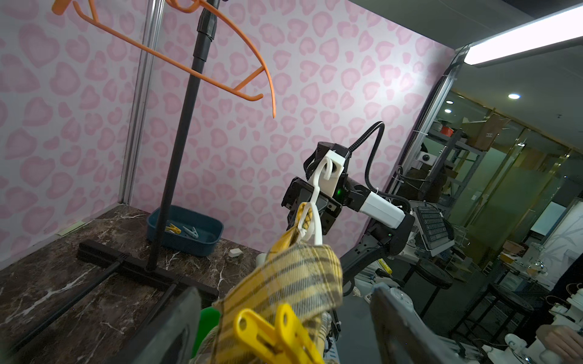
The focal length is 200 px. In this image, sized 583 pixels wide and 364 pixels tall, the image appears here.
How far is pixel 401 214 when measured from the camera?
0.532 m

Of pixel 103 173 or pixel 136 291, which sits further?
pixel 103 173

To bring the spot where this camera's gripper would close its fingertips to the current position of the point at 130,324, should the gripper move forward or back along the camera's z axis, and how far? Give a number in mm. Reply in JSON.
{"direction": "forward", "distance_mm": 355}

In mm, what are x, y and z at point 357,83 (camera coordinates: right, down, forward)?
(263, -334, 740)

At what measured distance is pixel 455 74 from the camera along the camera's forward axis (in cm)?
68.8

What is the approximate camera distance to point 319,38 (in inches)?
27.62

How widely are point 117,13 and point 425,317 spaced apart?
2.902m

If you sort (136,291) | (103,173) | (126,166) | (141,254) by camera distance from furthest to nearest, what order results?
(126,166) > (103,173) > (141,254) > (136,291)

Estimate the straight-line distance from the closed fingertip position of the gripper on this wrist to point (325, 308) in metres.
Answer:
0.033

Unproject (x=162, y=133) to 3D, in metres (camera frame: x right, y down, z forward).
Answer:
(-0.473, -0.174, 0.791)

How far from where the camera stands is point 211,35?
40.4 cm

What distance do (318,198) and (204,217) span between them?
2.001 ft

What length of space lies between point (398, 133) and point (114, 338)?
0.991 meters

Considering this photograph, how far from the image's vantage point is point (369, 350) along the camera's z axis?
0.619m

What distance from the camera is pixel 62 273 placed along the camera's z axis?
19.21 inches

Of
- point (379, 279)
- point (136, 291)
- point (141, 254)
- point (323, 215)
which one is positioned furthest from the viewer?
point (379, 279)

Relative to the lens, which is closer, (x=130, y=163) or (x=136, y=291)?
(x=136, y=291)

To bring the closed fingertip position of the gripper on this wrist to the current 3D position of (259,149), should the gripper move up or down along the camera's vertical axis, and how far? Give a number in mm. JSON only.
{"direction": "up", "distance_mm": 168}

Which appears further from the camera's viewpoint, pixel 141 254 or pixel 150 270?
pixel 141 254

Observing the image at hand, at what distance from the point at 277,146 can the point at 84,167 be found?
2.032 ft

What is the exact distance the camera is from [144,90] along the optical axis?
72.7 centimetres

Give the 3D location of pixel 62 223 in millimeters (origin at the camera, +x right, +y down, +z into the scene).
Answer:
(-661, 118, 603)

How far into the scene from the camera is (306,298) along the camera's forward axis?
0.112 metres

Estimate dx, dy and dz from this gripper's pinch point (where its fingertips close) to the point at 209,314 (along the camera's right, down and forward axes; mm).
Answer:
(-69, 64, 91)

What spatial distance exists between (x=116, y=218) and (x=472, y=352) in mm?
1358

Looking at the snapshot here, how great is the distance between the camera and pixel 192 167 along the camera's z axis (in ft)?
2.717

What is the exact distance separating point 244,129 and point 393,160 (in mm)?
603
